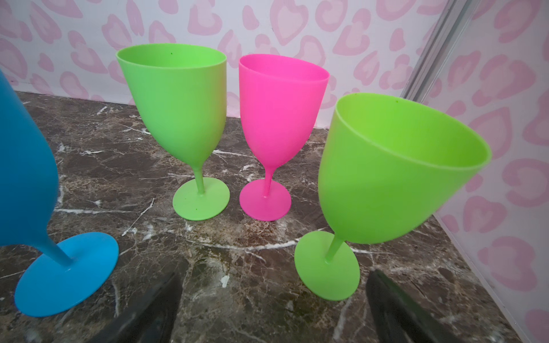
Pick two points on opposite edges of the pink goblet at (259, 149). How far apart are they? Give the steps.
Actual size: about 18.3 cm
Endpoints: (242, 208), (288, 57)
Apparent size = sqrt((288 - 242)^2 + (208 - 57)^2) = 158 px
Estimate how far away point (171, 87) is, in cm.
14.0
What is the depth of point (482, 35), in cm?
32.1
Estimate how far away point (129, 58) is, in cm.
16.2
